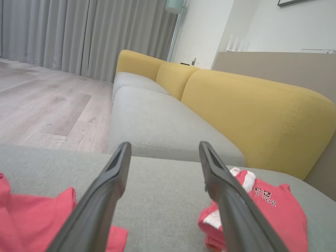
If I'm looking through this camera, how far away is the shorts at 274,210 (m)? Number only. 0.324
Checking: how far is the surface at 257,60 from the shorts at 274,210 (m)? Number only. 1.263
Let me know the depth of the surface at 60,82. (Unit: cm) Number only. 229.6
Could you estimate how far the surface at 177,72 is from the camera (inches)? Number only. 74.1
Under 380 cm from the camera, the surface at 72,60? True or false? True
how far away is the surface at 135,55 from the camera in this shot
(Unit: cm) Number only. 259.3
